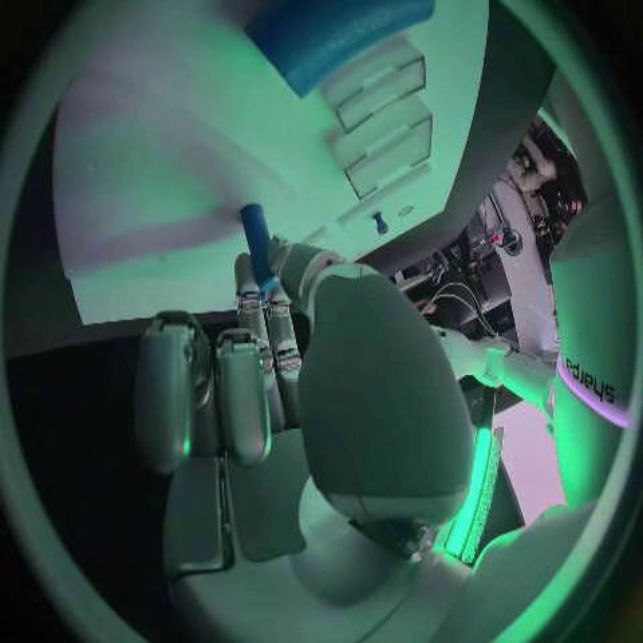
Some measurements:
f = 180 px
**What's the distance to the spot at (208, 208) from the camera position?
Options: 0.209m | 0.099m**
0.099m

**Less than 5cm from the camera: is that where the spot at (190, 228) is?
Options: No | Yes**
No

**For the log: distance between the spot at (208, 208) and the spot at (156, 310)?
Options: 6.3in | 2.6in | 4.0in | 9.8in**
6.3in

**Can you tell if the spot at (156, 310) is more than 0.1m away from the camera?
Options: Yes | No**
Yes

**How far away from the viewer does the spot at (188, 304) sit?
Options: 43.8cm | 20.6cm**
20.6cm

